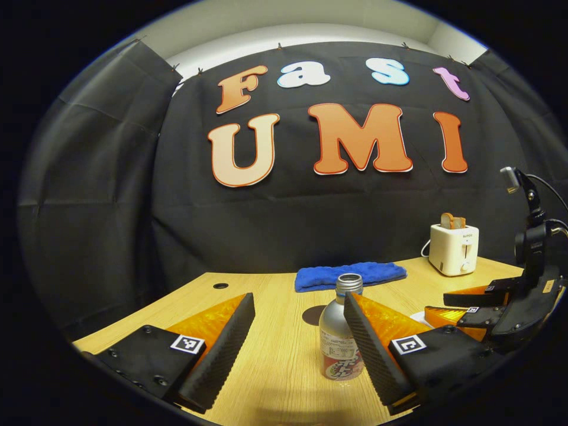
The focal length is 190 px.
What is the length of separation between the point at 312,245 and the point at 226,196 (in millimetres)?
369

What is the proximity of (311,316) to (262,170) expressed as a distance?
53.8 centimetres

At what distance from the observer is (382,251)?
2.031ft

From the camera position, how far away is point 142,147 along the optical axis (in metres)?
0.67

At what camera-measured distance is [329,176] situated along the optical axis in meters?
0.61

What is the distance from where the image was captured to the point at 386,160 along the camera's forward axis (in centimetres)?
57.9

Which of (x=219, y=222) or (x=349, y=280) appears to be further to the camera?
(x=219, y=222)

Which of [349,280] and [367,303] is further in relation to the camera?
[349,280]

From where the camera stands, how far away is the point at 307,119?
24.21 inches

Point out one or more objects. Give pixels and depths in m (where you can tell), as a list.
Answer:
- coaster (313, 315): 0.379 m
- silver water bottle (338, 344)

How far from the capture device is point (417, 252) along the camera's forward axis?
577 mm

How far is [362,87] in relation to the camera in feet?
1.87

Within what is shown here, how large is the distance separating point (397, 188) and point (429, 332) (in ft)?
2.14

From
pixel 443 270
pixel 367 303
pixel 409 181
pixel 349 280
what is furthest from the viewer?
pixel 409 181

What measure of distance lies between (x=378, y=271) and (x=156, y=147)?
112.7 centimetres

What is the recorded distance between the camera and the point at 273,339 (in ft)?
0.98

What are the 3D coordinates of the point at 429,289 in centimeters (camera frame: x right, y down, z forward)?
(39.2, 23.5, 36.2)

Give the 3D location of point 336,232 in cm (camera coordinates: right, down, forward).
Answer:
(18.0, 7.4, 62.2)
